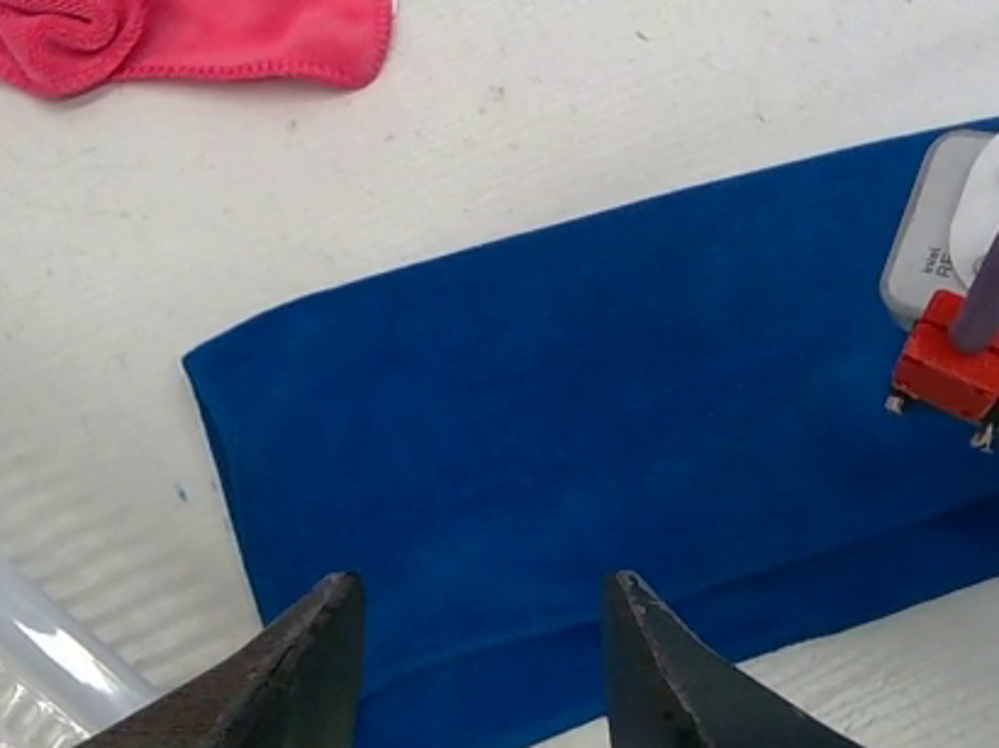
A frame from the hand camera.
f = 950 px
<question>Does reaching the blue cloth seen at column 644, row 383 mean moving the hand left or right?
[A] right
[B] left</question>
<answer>A</answer>
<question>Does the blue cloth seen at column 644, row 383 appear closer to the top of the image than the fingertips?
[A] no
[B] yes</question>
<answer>B</answer>
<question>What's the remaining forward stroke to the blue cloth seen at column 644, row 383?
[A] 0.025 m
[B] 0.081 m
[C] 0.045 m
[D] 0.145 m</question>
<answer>D</answer>
